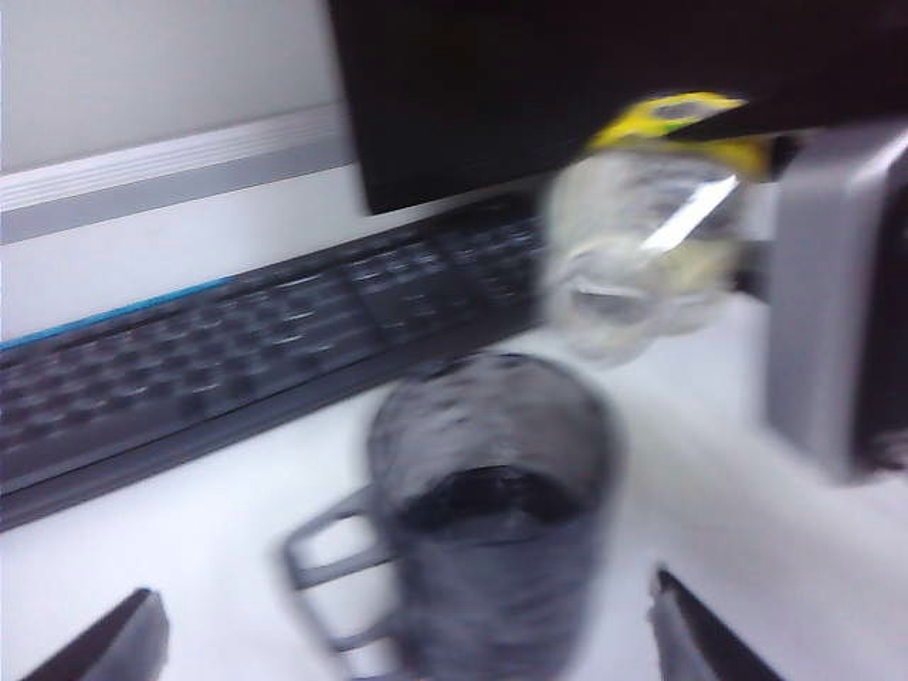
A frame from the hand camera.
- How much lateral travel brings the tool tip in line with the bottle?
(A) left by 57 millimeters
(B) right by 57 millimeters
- (B) right by 57 millimeters
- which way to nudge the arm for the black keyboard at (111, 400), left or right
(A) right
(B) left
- (B) left
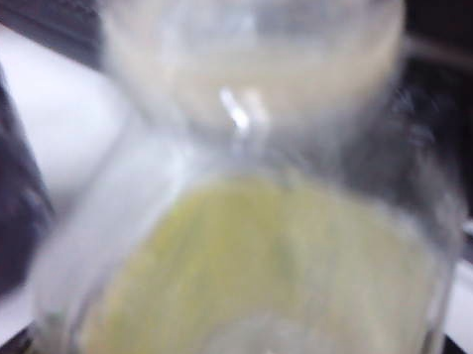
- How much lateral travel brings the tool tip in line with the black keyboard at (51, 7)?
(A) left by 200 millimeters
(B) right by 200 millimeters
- (A) left by 200 millimeters
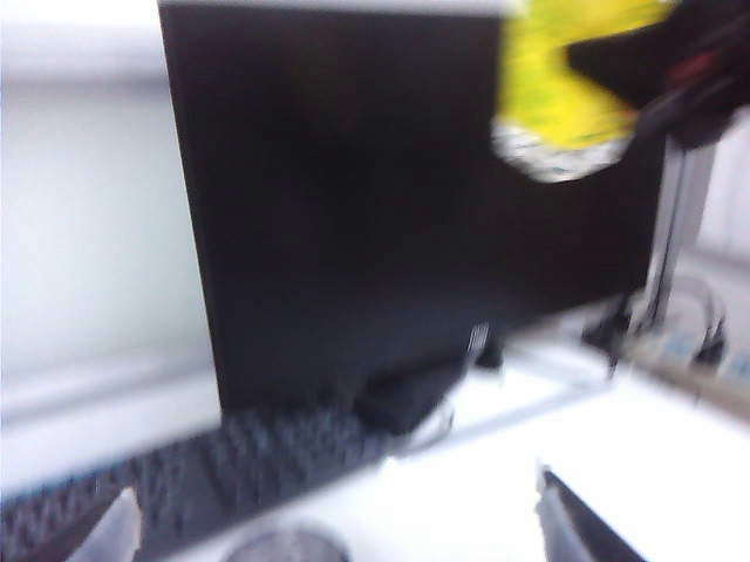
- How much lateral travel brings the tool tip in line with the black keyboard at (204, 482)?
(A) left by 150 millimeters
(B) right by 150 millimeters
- (A) left by 150 millimeters
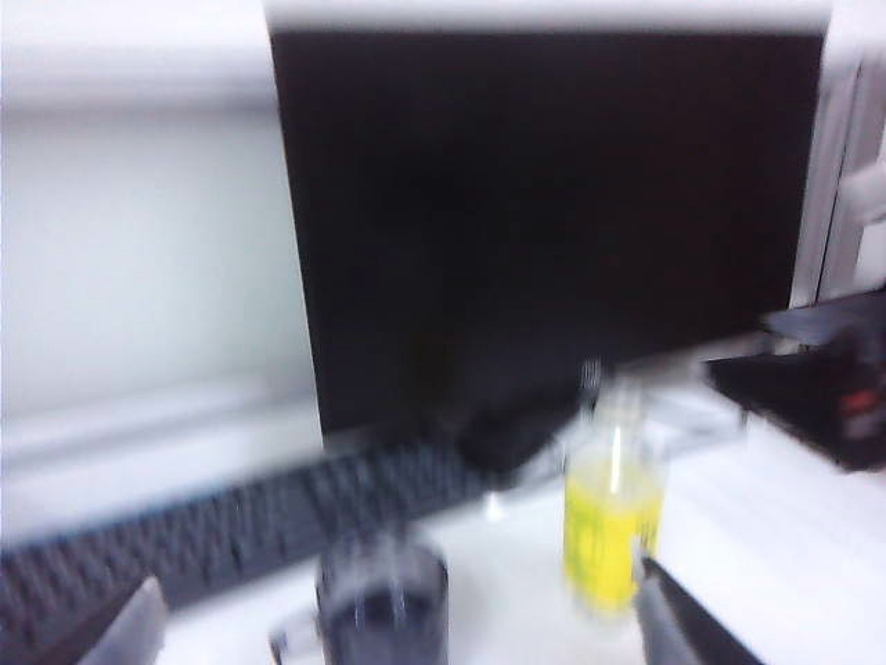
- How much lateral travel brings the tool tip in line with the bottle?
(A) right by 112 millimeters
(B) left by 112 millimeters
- (A) right by 112 millimeters
